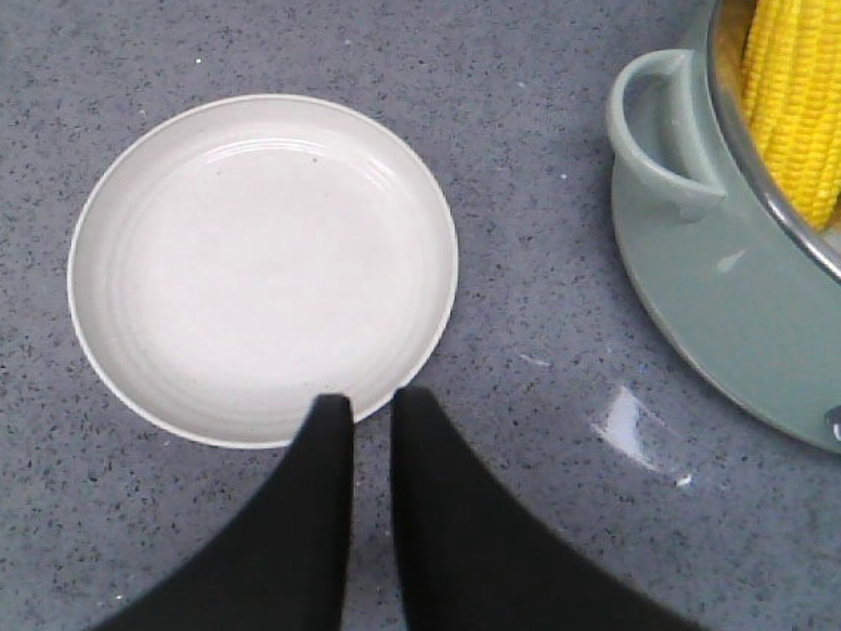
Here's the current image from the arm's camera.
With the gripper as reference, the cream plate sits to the left.
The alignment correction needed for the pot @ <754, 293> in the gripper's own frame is 6.1 inches to the right and 2.0 inches down.
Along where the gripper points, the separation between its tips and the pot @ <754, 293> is 6.5 inches.
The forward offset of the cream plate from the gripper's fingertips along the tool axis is 10.3 inches.
